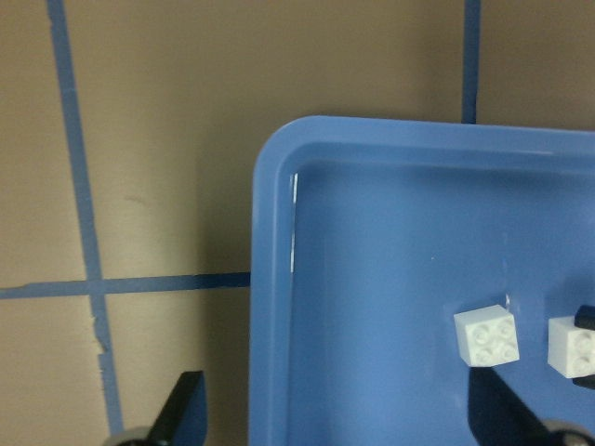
What lateral offset do the fingertips have to make up to be aligned with the block at (486,330), in centimeters? Answer in JSON. Count right as positive.
=> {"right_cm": 10.5}
How far to go forward till I'm level with the tray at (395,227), in centimeters? Answer in JSON.
=> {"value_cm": 12.3}
Across and up/down, how far is the tray from where the TCP is pointing, in centimeters? Answer in JSON. Positive means right and up.
=> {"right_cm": 4.8, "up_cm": 4.2}
